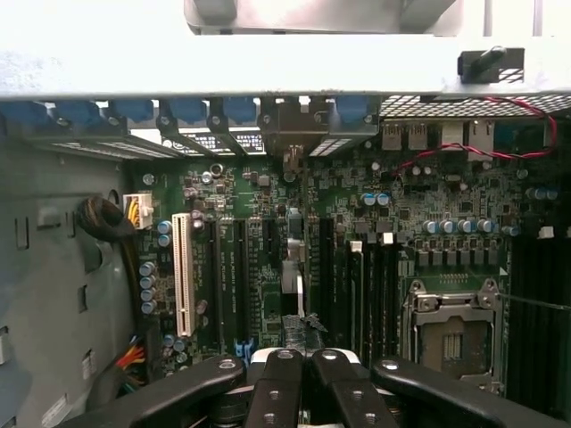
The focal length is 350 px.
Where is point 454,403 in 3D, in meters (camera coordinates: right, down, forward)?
(0.041, 0.045, 0.083)

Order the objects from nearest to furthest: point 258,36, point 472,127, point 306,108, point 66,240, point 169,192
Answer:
1. point 258,36
2. point 306,108
3. point 66,240
4. point 472,127
5. point 169,192

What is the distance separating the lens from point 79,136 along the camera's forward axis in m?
0.14

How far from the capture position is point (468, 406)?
8.1 cm

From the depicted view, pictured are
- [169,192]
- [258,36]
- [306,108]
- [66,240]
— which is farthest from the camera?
[169,192]

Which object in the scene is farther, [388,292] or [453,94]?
[388,292]

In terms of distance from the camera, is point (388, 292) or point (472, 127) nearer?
point (472, 127)

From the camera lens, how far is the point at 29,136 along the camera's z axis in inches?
5.54

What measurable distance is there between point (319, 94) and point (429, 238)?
18.9cm

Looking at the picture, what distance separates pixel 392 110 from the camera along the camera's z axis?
0.637 ft

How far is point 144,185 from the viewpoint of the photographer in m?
0.25

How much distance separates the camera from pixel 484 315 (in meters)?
0.26

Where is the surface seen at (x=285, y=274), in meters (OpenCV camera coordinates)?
(0.000, 0.031, 0.192)

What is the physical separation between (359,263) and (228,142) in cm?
11.7

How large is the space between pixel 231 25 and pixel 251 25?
1.4 cm

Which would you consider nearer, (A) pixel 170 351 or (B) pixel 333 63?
(B) pixel 333 63

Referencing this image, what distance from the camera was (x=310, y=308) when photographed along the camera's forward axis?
0.26m

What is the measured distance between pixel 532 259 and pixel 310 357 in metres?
0.23

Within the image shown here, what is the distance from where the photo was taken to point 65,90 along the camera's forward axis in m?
0.10

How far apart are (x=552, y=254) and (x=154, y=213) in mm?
292

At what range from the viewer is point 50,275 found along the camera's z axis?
0.550 feet

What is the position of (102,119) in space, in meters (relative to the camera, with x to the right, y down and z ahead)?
(-0.073, -0.039, 0.138)

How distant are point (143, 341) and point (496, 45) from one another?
247mm
